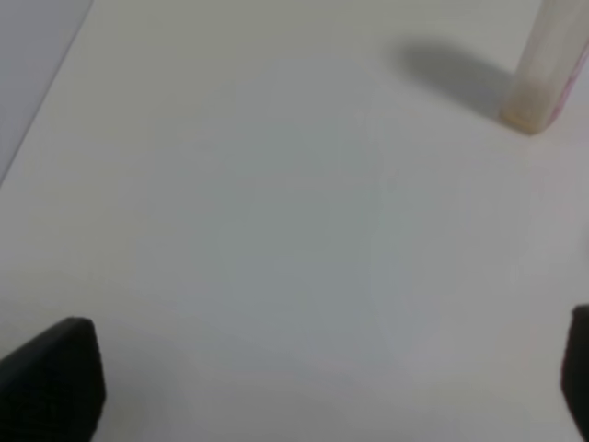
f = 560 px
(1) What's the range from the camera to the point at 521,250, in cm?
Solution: ~35.7 cm
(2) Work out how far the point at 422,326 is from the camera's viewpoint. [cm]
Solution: ~32.2 cm
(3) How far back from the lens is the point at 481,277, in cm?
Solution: ~34.4 cm
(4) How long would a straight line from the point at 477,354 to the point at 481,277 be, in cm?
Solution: ~5.3 cm
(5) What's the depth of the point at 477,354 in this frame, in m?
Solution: ~0.311 m
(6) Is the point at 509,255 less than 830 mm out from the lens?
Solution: yes
